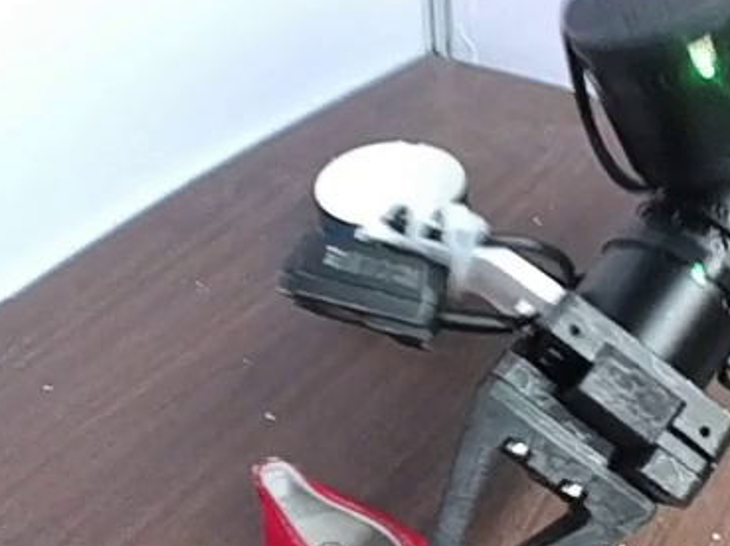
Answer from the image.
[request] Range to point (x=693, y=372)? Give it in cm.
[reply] 18.5 cm.
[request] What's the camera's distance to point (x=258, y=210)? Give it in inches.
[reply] 23.3 in.
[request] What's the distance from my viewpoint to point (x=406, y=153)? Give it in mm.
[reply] 514 mm.
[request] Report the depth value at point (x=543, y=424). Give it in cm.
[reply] 18.4 cm.
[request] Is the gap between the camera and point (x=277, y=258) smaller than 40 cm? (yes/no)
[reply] No.
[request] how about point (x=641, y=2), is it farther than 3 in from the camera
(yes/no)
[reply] Yes.
